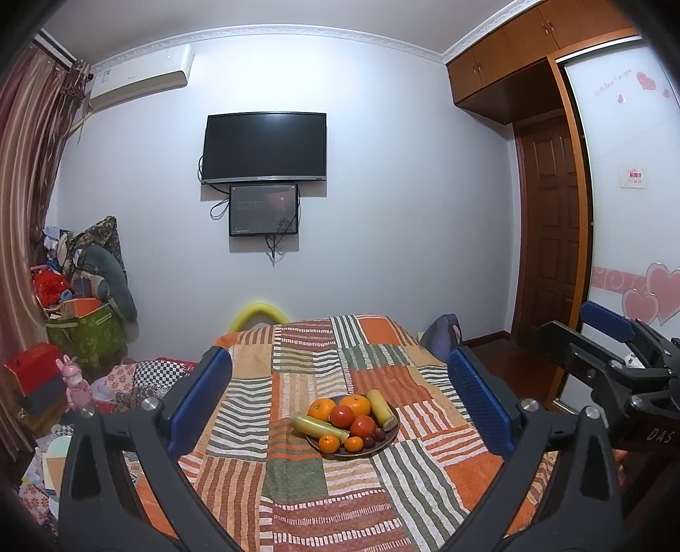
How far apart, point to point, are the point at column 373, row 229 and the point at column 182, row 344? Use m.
1.459 m
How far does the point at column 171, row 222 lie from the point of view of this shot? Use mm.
1316 mm
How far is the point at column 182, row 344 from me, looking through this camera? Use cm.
143.6 cm
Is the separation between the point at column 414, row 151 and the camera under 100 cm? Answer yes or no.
no
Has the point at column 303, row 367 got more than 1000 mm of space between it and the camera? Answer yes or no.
no
